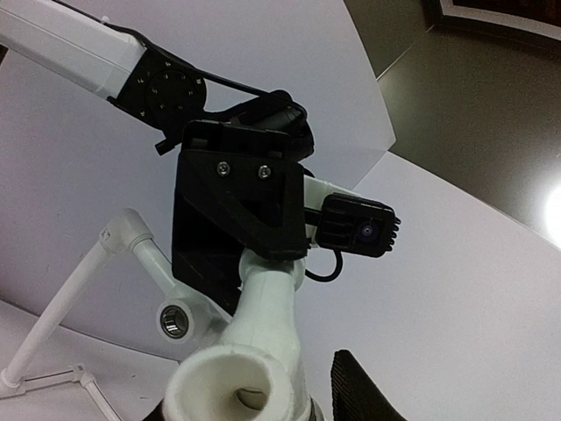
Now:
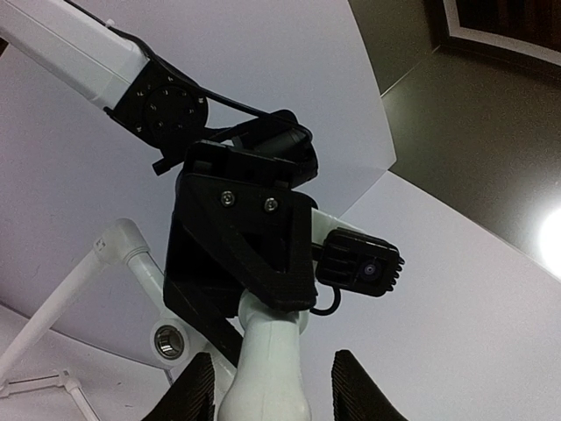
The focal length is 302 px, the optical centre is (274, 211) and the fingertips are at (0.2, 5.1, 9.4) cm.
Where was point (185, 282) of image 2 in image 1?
[191, 252]
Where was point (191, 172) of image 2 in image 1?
[188, 148]
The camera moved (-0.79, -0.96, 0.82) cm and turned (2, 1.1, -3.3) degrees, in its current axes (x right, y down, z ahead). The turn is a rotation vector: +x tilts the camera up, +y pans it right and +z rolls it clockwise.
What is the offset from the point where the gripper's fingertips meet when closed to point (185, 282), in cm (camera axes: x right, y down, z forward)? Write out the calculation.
Same point in image 1: (191, 252)
Lens distortion: too large to triangulate
Depth ≈ 14.1 cm
Right of the camera ≈ -4.4 cm
Down from the camera ≈ 3.5 cm
From the fingertips = (right, down, depth) - fingertips = (-4.4, 3.5, 14.1) - (0.2, 5.1, 9.4) = (-4.6, -1.6, 4.7) cm
Between the fingers? no
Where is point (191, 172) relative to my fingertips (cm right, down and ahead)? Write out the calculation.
Same point in image 1: (188, 148)
Lens distortion: too large to triangulate
Depth ≈ 15.1 cm
Right of the camera ≈ -4.3 cm
Down from the camera ≈ -2.0 cm
From the fingertips = (right, down, depth) - fingertips = (-4.3, -2.0, 15.1) - (0.2, 5.1, 9.4) = (-4.5, -7.1, 5.7) cm
Between the fingers? no
